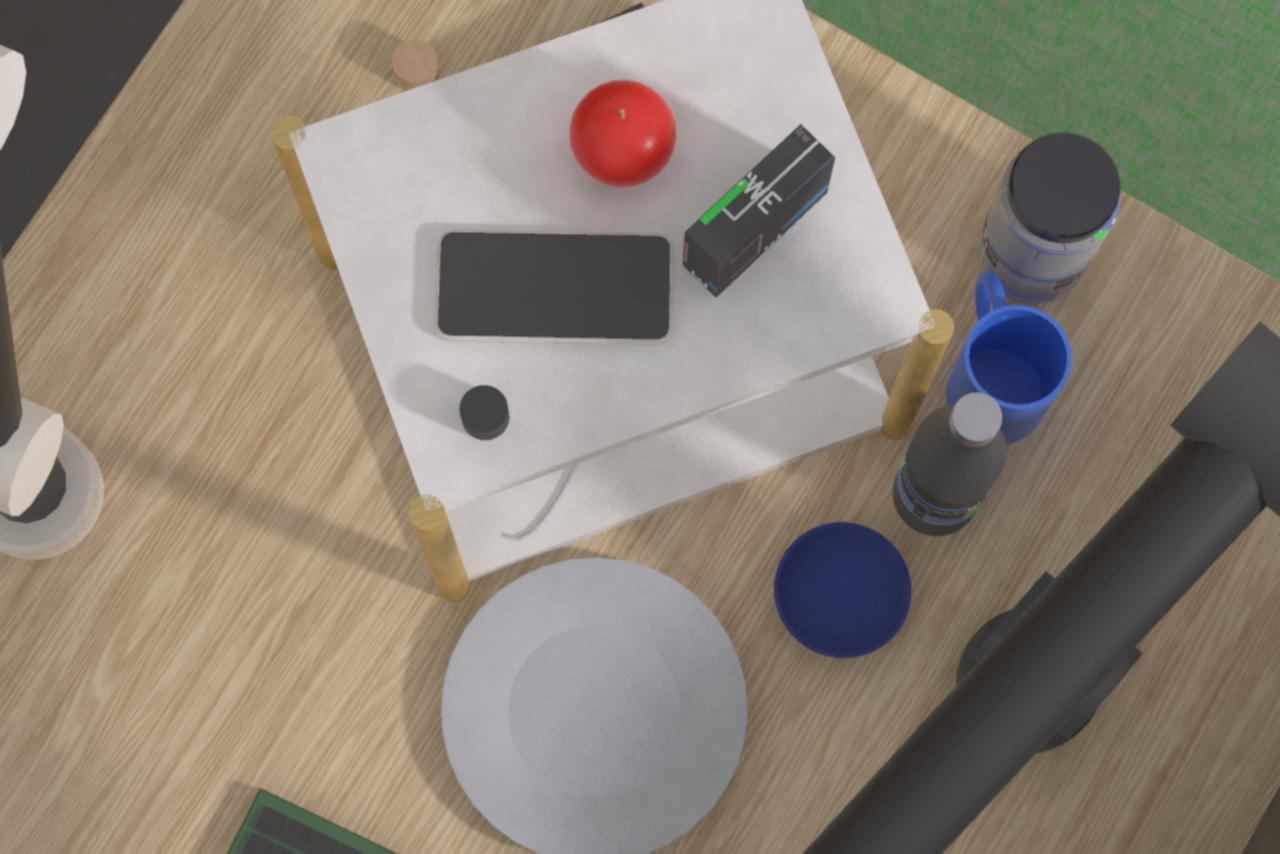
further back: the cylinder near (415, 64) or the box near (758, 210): cylinder
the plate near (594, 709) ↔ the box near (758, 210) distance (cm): 42
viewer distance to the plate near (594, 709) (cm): 186
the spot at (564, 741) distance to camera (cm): 185
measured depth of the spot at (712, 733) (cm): 184
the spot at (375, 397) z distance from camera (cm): 191
